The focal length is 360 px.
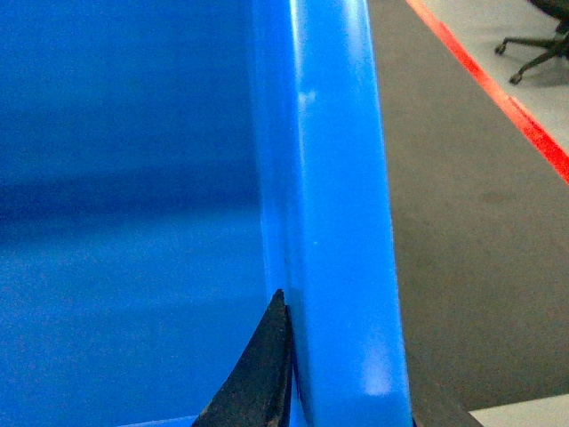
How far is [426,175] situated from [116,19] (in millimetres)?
403

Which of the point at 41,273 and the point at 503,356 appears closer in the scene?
the point at 41,273

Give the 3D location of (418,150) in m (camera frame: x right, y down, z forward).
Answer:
(0.188, -0.103, 0.527)

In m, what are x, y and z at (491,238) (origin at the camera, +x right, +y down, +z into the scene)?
(0.236, 0.022, 0.419)

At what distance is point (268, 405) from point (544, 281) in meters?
0.426

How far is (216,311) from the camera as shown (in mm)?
207

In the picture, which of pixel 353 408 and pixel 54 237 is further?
pixel 54 237

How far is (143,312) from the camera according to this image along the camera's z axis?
206 mm

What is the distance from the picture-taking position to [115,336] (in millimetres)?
203

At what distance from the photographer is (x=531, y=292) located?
1.225 ft

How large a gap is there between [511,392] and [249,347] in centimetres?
33.4

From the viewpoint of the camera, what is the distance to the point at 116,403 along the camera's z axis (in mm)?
198

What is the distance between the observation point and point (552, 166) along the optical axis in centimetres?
50.5

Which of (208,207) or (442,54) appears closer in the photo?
(208,207)

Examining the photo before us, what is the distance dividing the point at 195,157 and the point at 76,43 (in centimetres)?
10.5

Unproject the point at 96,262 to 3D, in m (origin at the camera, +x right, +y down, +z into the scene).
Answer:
(-0.114, 0.025, 0.209)

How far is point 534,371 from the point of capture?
1.060 ft

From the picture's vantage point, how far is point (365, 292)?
0.062m

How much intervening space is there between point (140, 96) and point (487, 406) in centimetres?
36.1

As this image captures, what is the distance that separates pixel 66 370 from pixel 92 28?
206mm

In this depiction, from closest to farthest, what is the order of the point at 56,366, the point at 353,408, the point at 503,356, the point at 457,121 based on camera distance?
the point at 353,408 < the point at 56,366 < the point at 503,356 < the point at 457,121

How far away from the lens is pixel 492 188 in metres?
0.476

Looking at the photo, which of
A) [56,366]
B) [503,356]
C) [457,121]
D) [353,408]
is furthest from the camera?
[457,121]
